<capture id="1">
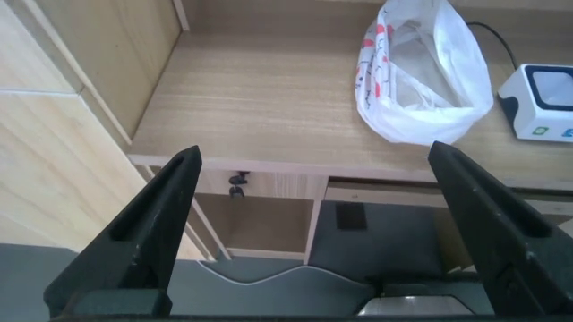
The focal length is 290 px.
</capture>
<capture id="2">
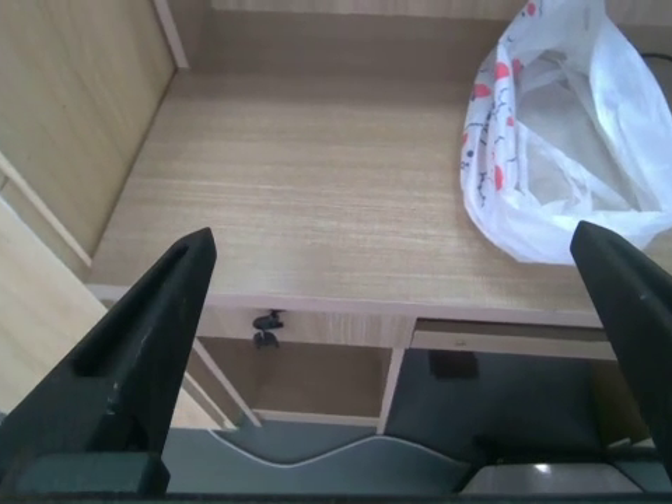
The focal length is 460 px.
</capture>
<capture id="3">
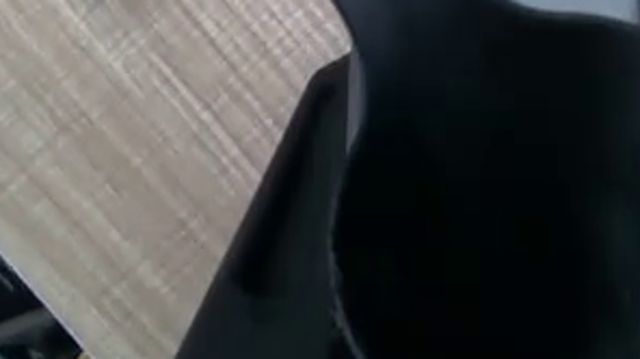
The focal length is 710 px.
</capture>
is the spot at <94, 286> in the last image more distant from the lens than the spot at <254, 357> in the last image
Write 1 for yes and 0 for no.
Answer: 1
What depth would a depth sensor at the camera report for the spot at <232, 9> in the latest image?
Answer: Approx. 18.5 cm.
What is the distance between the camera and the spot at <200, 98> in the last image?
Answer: Approx. 18.9 cm.
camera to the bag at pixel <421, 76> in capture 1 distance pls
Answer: Approx. 53.9 cm.
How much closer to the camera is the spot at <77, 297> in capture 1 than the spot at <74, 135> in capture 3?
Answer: 12.9 cm.
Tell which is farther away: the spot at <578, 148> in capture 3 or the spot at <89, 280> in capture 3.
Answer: The spot at <89, 280> in capture 3.
